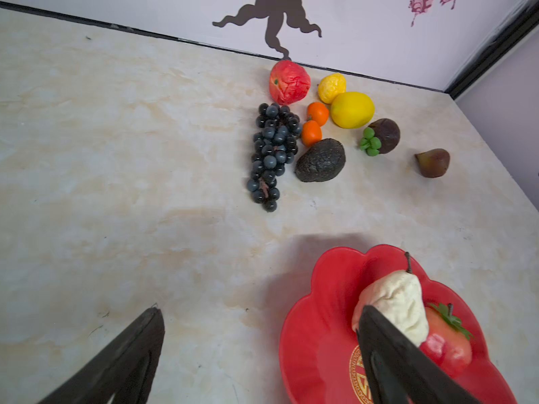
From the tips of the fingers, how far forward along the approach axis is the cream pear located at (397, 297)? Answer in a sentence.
Along the tool axis, the cream pear located at (397, 297) sits beyond the tool tip by 4 in.
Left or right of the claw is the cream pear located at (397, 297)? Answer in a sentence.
With the gripper as reference, the cream pear located at (397, 297) sits to the right.
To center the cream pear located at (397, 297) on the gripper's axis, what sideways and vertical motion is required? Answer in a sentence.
The gripper should go 6 in to the right and 4 in down.
